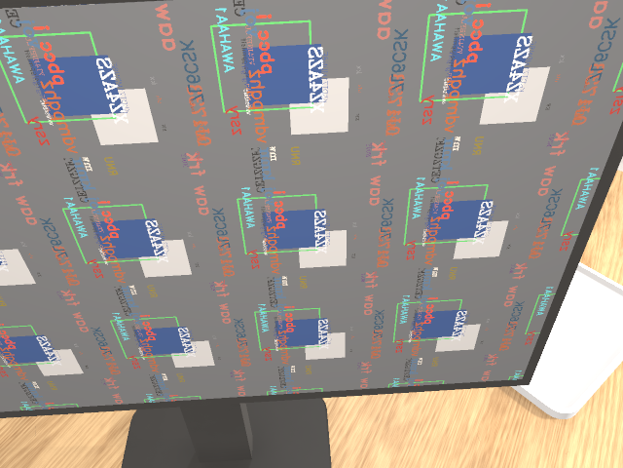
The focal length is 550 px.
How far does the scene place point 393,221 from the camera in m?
0.357

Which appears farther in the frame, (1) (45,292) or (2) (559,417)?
(2) (559,417)

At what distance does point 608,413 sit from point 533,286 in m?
0.315

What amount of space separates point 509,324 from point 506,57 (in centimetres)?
22.6

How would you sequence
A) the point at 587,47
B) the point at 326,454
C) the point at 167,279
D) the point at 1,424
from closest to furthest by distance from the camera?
1. the point at 587,47
2. the point at 167,279
3. the point at 326,454
4. the point at 1,424

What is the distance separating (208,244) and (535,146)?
8.27 inches

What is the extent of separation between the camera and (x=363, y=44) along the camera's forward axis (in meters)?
0.278

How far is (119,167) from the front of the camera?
0.319 metres

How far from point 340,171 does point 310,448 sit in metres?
0.370

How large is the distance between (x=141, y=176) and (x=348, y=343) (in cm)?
21.1

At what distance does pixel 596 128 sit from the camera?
0.318 meters

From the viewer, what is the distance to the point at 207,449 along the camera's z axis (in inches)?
22.14

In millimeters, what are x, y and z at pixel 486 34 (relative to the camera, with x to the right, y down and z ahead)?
(88, -100, 278)

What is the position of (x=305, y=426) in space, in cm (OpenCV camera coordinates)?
(-0.7, 21.0, 60.6)

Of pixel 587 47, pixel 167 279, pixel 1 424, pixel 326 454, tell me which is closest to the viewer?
pixel 587 47

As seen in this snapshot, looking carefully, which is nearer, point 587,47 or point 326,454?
point 587,47

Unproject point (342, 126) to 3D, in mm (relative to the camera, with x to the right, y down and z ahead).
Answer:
(17, -60, 308)

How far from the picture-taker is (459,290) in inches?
15.93

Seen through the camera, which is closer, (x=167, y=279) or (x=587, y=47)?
(x=587, y=47)

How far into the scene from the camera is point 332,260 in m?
0.378

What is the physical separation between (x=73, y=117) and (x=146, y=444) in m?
0.420

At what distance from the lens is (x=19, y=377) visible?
448mm

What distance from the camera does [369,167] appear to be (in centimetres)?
32.8
